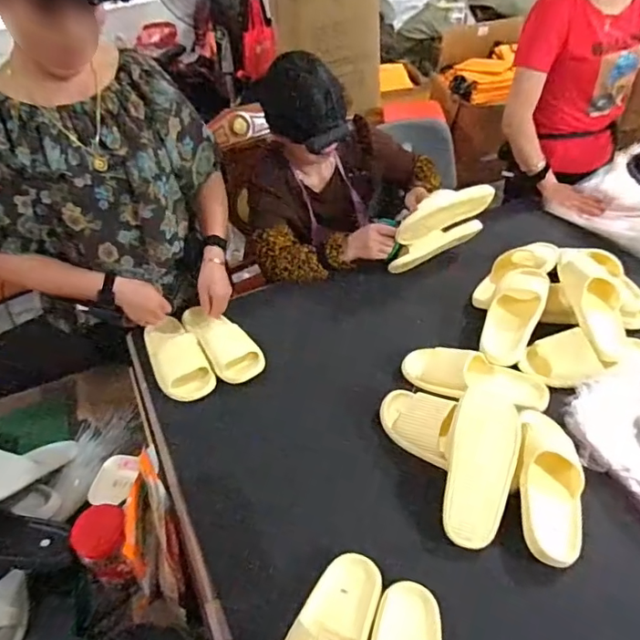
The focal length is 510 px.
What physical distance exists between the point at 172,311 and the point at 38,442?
380mm

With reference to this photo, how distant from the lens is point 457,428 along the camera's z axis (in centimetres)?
81.9

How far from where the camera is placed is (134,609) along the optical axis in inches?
30.47

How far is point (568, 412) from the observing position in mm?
894

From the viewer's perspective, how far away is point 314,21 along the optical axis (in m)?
2.262

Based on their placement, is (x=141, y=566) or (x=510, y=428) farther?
(x=510, y=428)

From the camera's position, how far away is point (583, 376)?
36.73 inches

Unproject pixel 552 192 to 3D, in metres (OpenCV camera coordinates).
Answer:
(0.618, -0.333, 1.428)

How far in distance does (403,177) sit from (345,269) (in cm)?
39.5

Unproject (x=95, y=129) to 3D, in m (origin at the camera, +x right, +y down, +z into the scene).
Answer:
(-0.417, -0.347, 0.951)

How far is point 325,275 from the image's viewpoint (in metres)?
1.209

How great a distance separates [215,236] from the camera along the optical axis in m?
1.142

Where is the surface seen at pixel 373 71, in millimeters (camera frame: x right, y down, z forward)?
(229, -1091, 2368)

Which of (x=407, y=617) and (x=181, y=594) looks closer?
(x=407, y=617)

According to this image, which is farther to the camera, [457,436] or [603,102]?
[603,102]

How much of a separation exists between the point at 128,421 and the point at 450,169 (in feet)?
4.871

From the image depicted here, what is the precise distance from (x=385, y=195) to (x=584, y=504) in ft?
3.099

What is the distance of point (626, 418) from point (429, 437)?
0.330 metres

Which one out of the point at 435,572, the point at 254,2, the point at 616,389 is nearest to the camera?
the point at 435,572

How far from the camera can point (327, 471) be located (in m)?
0.886

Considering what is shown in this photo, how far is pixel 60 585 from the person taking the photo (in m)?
0.782

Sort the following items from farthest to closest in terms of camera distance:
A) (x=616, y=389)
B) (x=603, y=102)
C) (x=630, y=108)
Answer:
(x=630, y=108) > (x=603, y=102) > (x=616, y=389)

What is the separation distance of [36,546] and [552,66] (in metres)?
1.496
